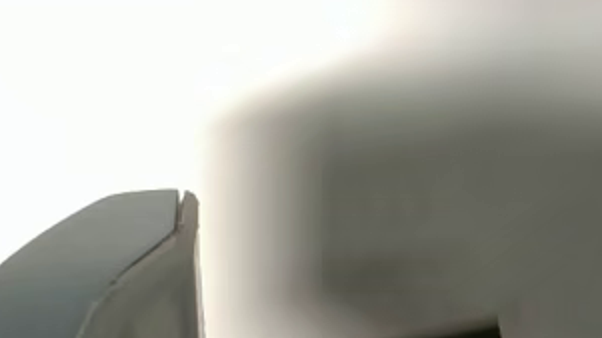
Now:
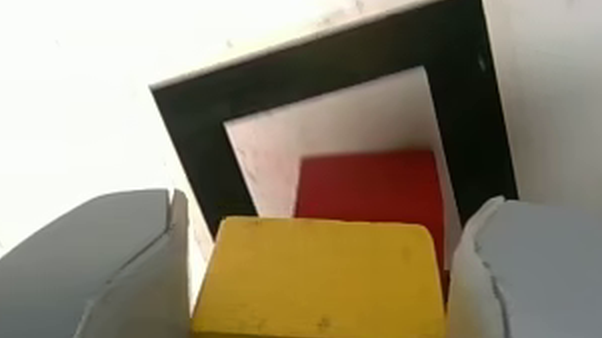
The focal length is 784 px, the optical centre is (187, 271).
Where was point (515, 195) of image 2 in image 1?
out of view
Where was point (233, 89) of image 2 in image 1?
out of view
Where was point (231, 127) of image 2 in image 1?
out of view
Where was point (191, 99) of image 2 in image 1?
out of view
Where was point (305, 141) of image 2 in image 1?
out of view
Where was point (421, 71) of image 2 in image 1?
out of view
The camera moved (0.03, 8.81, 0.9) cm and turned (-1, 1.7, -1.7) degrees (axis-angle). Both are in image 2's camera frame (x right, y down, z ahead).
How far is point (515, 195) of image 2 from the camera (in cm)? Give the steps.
Match in image 1: out of view, so can't triangulate
Estimated depth ≈ 23.9 cm
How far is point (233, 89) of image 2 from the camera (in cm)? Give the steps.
Match in image 1: out of view, so can't triangulate
Estimated depth ≈ 23.6 cm
